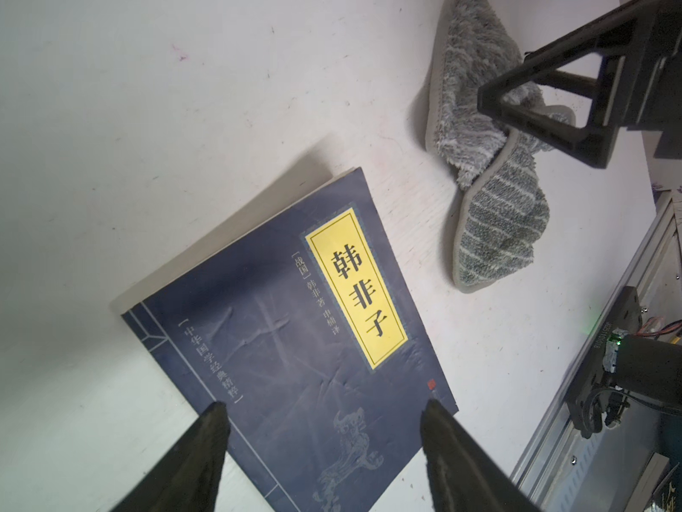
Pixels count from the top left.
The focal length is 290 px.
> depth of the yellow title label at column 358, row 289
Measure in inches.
about 6.7 inches
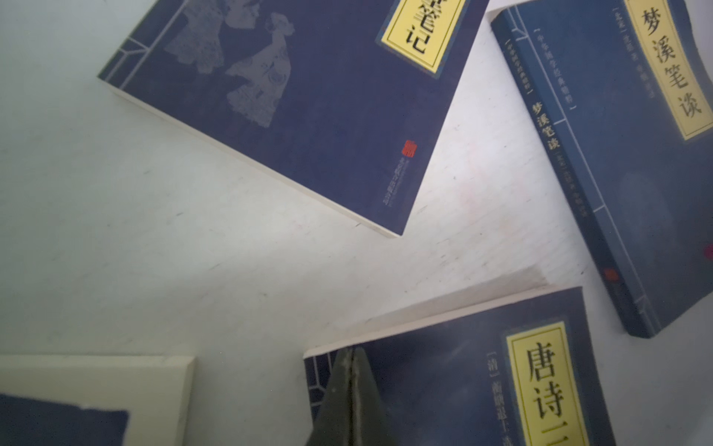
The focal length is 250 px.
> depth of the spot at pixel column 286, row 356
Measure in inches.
about 3.8 inches
